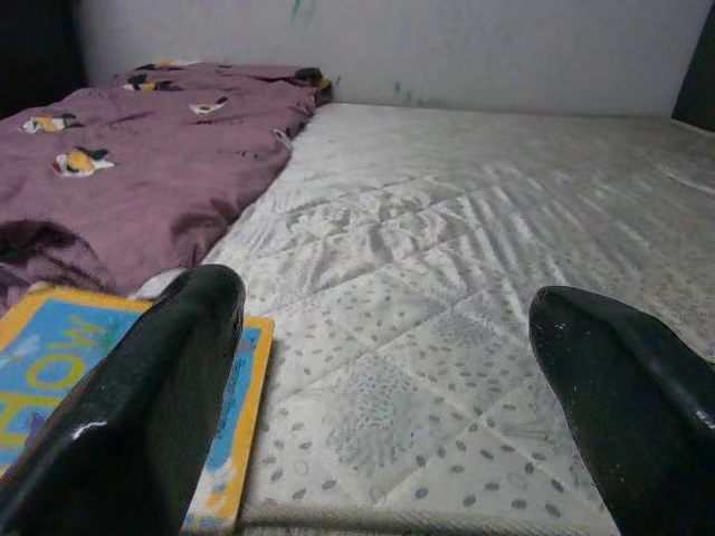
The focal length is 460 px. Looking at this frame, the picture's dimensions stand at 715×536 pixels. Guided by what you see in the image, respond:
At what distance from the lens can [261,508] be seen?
0.251 metres

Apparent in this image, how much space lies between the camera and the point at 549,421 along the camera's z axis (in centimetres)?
31.0

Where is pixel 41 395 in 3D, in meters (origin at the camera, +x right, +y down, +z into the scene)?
(-0.192, 0.076, 0.274)

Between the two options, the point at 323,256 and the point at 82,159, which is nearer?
the point at 323,256

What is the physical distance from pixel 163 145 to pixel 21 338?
57.4 cm

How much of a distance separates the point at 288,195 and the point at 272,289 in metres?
0.261

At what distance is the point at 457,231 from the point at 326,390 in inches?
12.80

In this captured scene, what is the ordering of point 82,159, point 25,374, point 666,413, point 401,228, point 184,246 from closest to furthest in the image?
point 666,413
point 25,374
point 184,246
point 401,228
point 82,159

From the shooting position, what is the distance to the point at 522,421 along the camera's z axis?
1.015ft

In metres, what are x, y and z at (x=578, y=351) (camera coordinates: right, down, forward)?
(0.039, 0.015, 0.082)

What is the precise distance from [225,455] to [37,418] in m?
0.109

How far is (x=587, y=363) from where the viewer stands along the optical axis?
8.0 cm

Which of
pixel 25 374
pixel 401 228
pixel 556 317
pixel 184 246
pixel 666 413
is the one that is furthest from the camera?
pixel 401 228

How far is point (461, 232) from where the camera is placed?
0.583 metres

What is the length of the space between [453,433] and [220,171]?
537mm

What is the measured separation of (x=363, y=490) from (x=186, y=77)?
4.190 feet

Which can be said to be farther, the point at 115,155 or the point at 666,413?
the point at 115,155

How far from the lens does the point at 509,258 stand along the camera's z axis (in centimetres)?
52.5

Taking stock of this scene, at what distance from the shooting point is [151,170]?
0.679 meters

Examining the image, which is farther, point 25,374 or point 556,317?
point 25,374

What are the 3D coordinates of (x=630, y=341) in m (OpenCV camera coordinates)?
(0.042, 0.011, 0.070)

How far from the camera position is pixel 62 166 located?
26.61 inches

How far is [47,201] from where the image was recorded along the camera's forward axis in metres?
0.561
